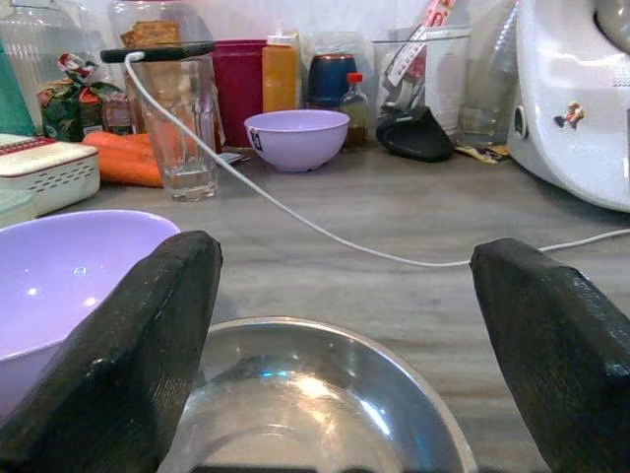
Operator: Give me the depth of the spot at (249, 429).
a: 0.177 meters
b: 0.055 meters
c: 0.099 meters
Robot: a
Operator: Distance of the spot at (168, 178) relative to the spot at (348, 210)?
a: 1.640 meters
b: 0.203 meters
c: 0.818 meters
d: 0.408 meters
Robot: b
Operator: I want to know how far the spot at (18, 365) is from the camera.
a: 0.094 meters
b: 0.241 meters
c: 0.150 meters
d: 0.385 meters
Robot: c
